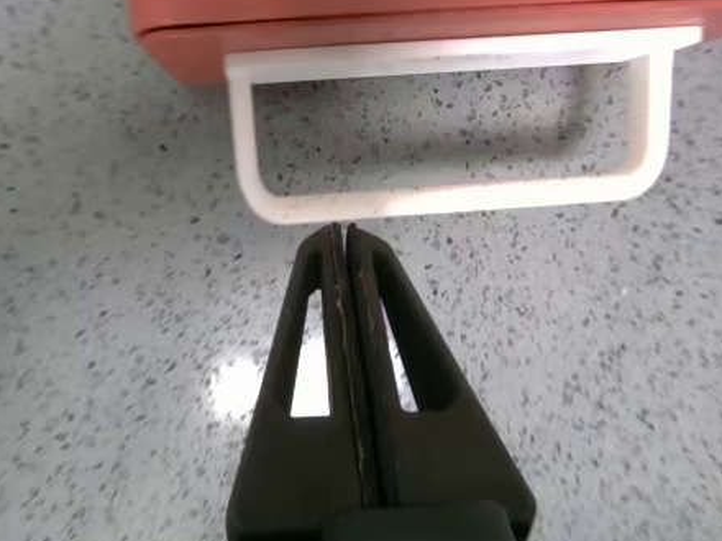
Looking at this photo, is the handle near (442, 189) or the drawer near (442, 9) farther from where the picture was taken?
The handle.

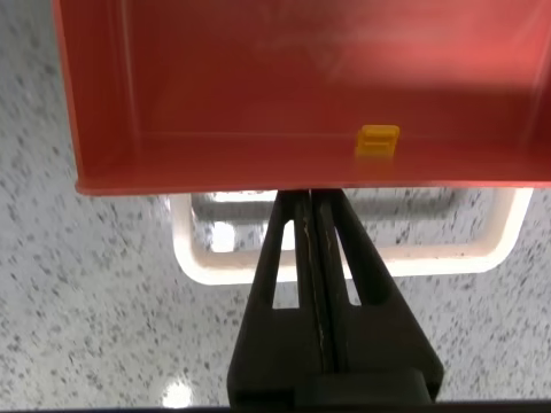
Looking at this photo, is pixel (36, 254) or pixel (366, 314) farther from where the picture was taken?
Pixel (36, 254).

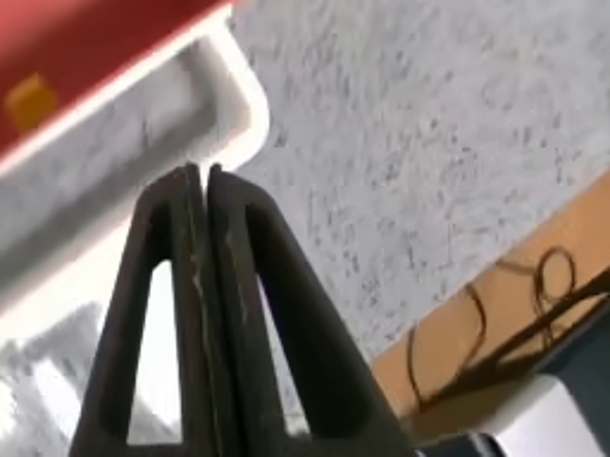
Looking at this photo, is pixel (475, 124) or the white handle near (94, 241) farther from where the picture was taken?
Pixel (475, 124).

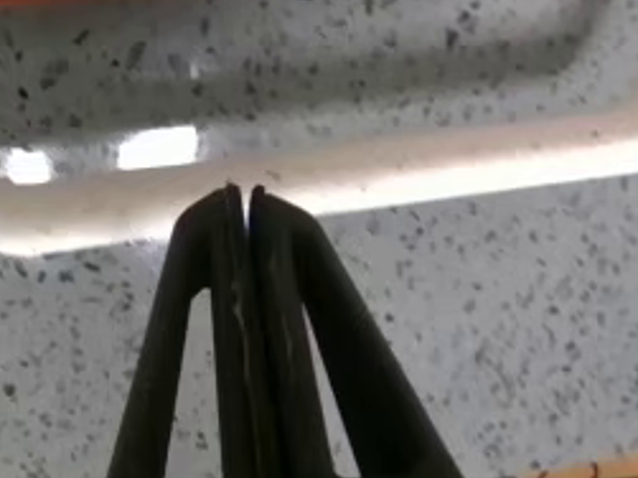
Looking at this photo, is pixel (588, 146) or pixel (24, 52) farther from where the picture was taken?
Pixel (588, 146).

